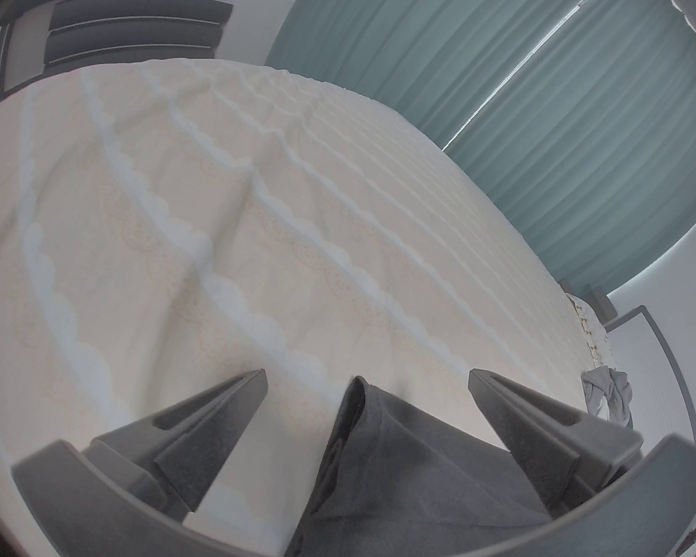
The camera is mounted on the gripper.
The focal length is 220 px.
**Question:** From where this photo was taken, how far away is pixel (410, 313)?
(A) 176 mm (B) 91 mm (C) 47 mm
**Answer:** (A) 176 mm

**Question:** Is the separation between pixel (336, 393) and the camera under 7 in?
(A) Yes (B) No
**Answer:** (A) Yes

